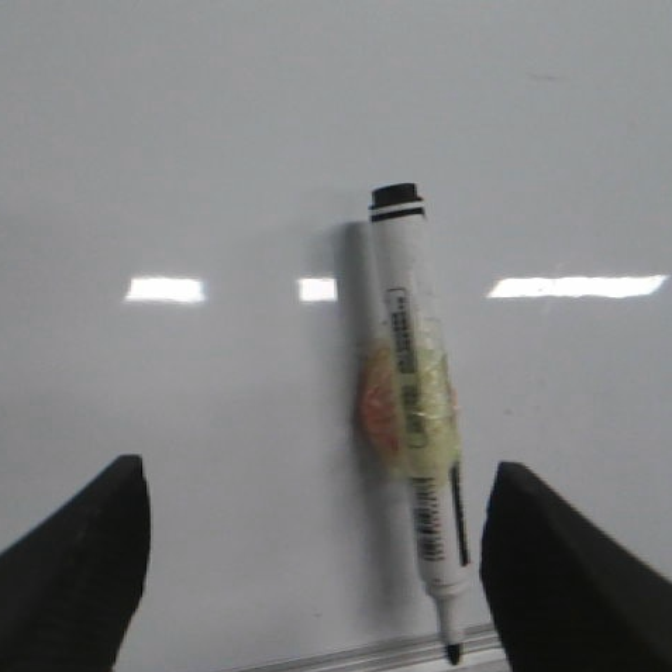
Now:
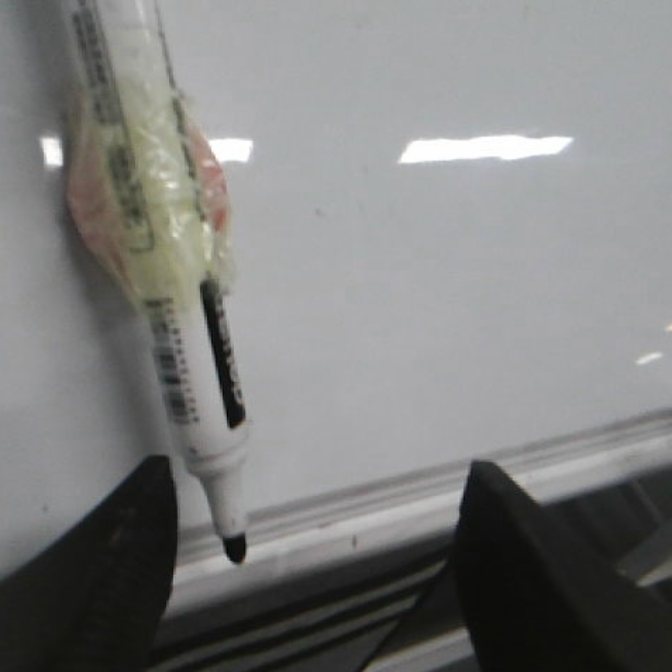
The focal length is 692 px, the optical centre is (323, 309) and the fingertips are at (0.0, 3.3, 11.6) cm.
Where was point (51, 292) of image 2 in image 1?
[339, 465]
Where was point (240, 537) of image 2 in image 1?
[458, 646]
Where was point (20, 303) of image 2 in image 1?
[320, 472]
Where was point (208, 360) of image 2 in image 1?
[452, 518]
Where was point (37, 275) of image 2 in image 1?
[332, 454]
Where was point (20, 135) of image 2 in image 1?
[333, 369]
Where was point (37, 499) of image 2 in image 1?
[316, 608]
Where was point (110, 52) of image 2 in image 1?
[414, 334]
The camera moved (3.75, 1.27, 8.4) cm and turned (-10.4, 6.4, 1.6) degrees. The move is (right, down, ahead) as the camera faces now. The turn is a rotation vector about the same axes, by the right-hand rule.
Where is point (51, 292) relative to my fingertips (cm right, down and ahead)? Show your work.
Match in image 1: (339, 465)
Lens distortion: small
Corrected for the turn = (339, 465) rotated by (10.4, -6.4, -1.6) degrees = (264, 338)
Shift in x = 264 − 51 = 213 px
Pixels from centre = 264 − 323 = -59 px
Depth = (focal length × move right − pixels from centre × move ahead) ÷ shift = (692 × 3.75 − (-59) × 8.4) ÷ 213 = (2595 − (-495.6)) ÷ 213 = 3090.6 ÷ 213 = 14.5 cm
Right of the camera = (x − centre x) × depth ÷ focal length = (51 − 323) × 14.5 ÷ 692 = -5.7 cm
Down from the camera = (y − centre y) × depth ÷ focal length = (292 − 309) × 14.5 ÷ 692 = -0.4 cm
From the fingertips = (right, down, depth) − fingertips = (-5.7, -0.4, 14.5) − (0.0, 3.3, 11.6) = (-5.7, -3.7, 2.9) cm
Between the fingers? no
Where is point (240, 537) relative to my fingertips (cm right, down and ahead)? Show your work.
Match in image 1: (458, 646)
Lens distortion: small
Corrected for the turn = (458, 646) rotated by (10.4, -6.4, -1.6) degrees = (380, 495)
Shift in x = 380 − 240 = 140 px
Pixels from centre = 380 − 323 = 57 px
Depth = (focal length × move right − pixels from centre × move ahead) ÷ shift = (692 × 3.75 − 57 × 8.4) ÷ 140 = (2595 − 478.8) ÷ 140 = 2116.2 ÷ 140 = 15.1 cm
Right of the camera = (x − centre x) × depth ÷ focal length = (240 − 323) × 15.1 ÷ 692 = -1.8 cm
Down from the camera = (y − centre y) × depth ÷ focal length = (537 − 309) × 15.1 ÷ 692 = 5.0 cm
From the fingertips = (right, down, depth) − fingertips = (-1.8, 5.0, 15.1) − (0.0, 3.3, 11.6) = (-1.8, 1.7, 3.5) cm
Between the fingers? no
